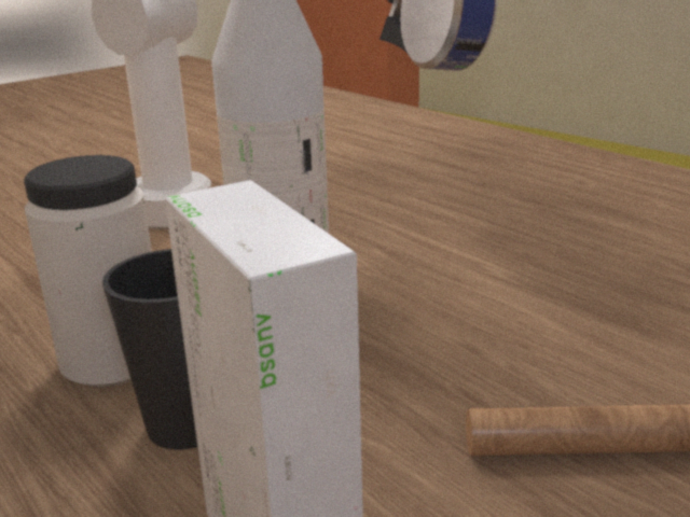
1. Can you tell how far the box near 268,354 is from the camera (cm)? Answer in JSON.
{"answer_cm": 26}
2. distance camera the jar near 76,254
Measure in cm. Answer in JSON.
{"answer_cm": 45}
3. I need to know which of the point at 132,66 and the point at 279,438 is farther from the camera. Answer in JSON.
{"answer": "point at 132,66"}
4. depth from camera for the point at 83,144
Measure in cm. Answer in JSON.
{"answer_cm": 103}
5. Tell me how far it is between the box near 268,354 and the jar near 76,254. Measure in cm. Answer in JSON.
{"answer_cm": 24}
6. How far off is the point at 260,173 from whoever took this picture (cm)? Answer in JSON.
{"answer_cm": 53}
